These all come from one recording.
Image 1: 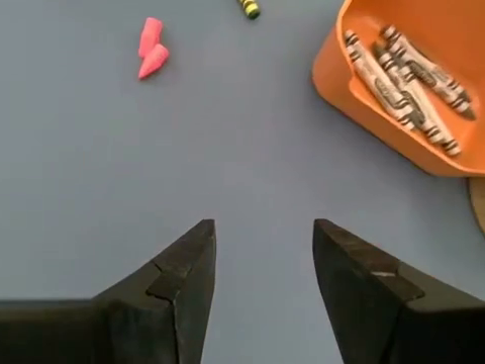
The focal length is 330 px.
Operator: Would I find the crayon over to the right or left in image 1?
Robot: right
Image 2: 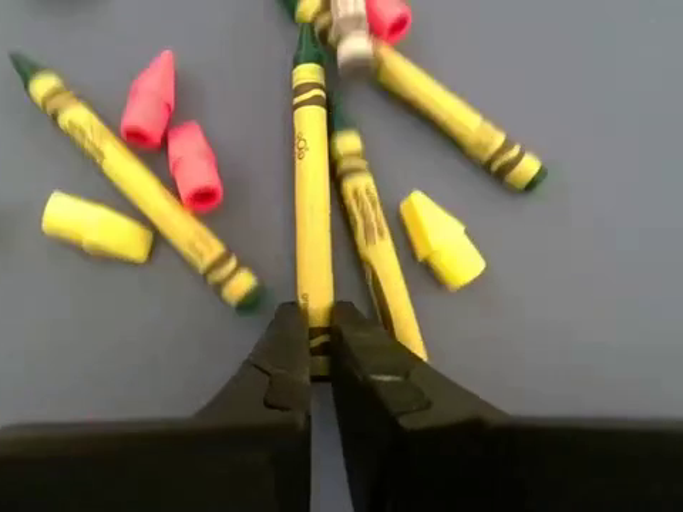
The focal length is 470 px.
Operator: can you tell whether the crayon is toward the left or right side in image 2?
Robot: left
